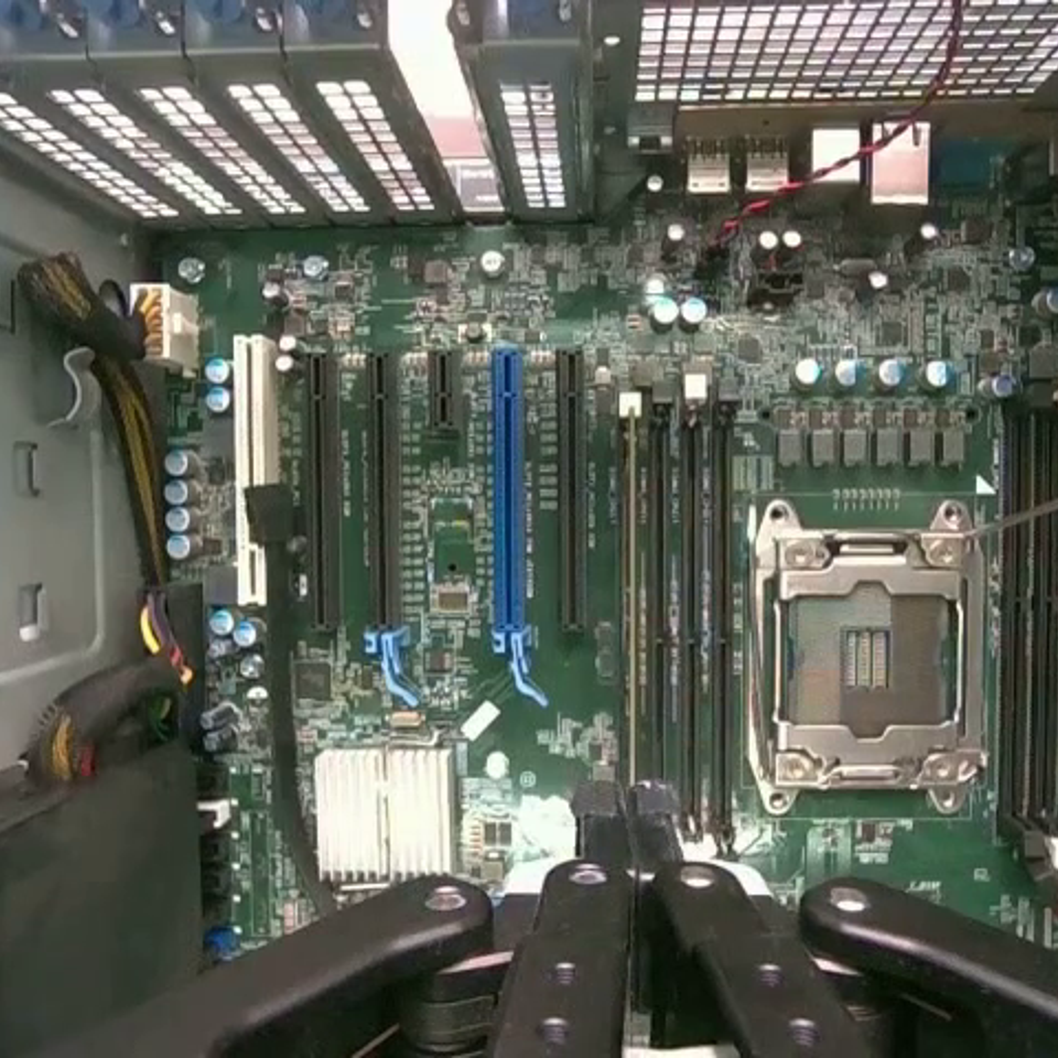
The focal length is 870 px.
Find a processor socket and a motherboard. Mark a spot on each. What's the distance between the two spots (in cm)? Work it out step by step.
Processor socket: at (867, 627), depth ≈ 28.1 cm
Motherboard: at (655, 479), depth ≈ 27.9 cm
Gap in the image plane ≈ 8.4 cm
Depth gap = 28.1 − 27.9 = 0.2 cm
Distance = √(gap in the image plane² + depth gap²) = √(8.4² + 0.2²) = 8.4 cm
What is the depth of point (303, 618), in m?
0.29
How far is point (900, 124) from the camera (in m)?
0.25
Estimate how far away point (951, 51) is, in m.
0.19
